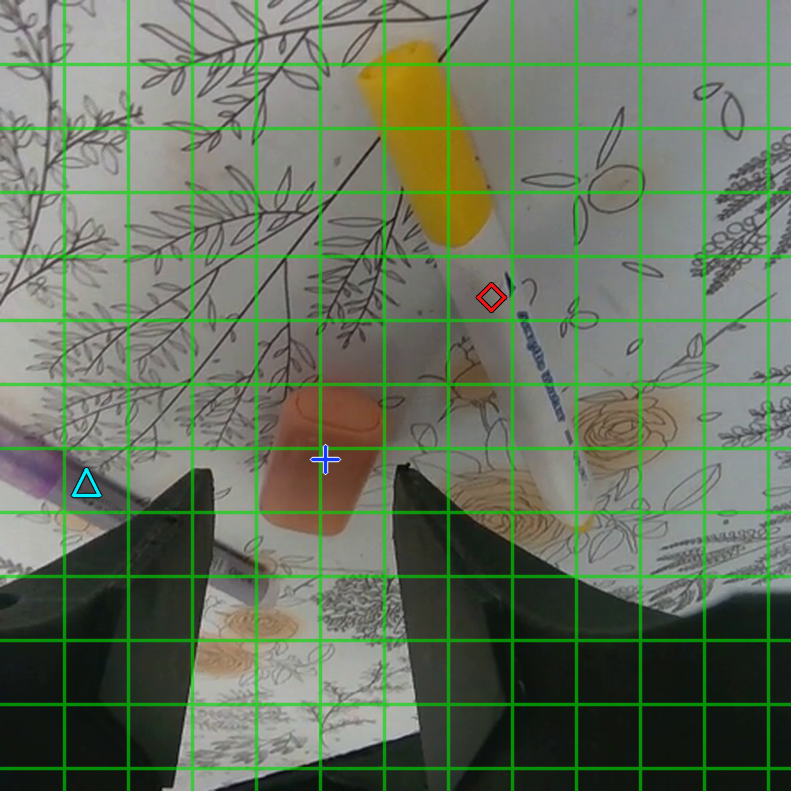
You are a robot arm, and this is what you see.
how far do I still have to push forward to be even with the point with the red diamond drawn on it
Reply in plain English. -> That'd be 0.009 metres.
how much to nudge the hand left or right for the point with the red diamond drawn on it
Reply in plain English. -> Looks like 0.034 metres right.
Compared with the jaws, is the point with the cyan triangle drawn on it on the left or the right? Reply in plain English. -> Should be left.
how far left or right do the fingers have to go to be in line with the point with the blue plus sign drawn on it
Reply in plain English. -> Close to 0.005 metres right.
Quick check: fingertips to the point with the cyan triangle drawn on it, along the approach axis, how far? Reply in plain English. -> I'd say 0.017 metres.
